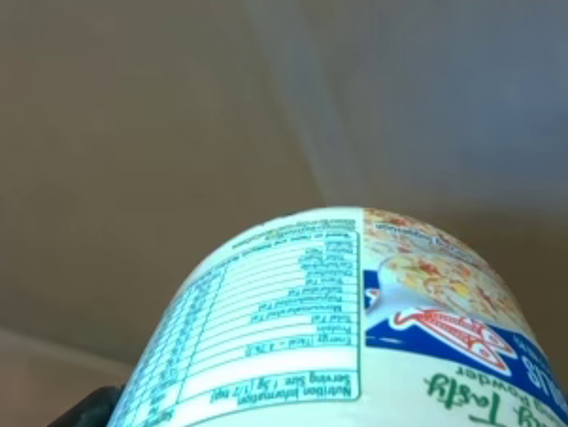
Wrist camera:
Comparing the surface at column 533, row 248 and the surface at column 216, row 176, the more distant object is the surface at column 216, row 176.
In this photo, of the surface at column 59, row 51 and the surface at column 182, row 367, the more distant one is the surface at column 59, row 51.
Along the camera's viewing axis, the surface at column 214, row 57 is 16.2cm out.
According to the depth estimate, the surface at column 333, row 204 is 18.3cm from the camera.
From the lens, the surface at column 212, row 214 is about 21.3cm away.
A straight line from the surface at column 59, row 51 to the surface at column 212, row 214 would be 6.9cm long.
